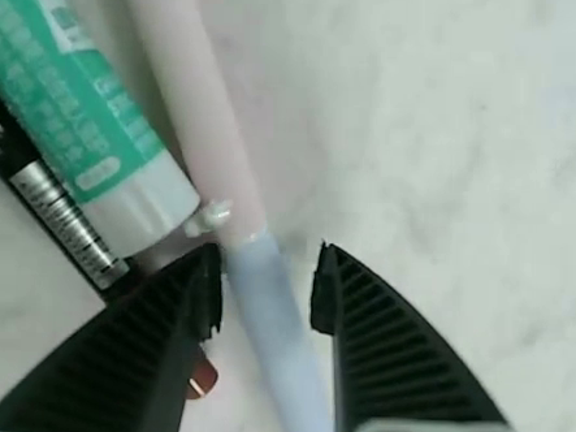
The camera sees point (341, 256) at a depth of 126 mm.
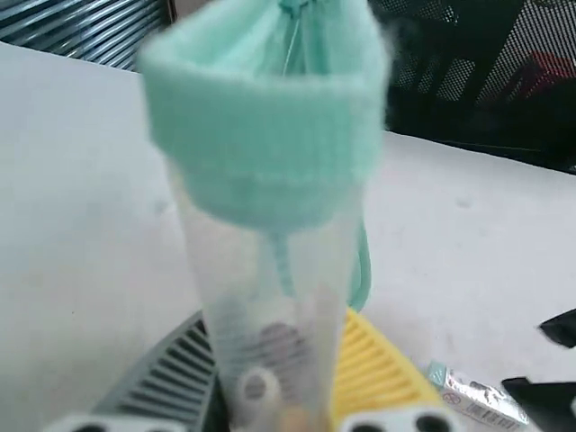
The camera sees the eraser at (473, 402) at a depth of 246 mm.
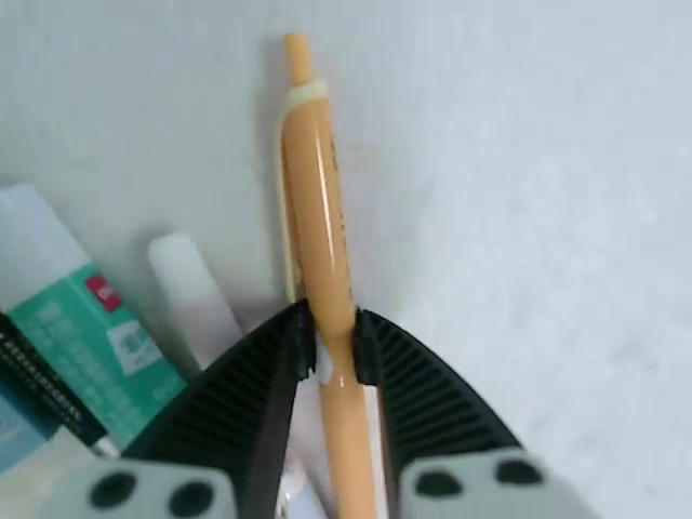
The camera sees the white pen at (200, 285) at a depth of 132 mm.
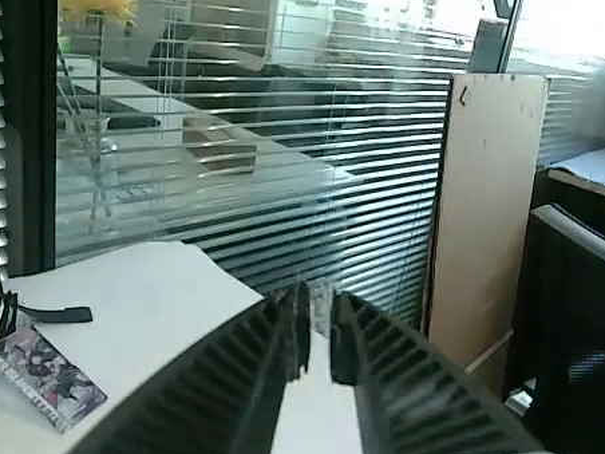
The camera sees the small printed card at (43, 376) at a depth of 517 mm.
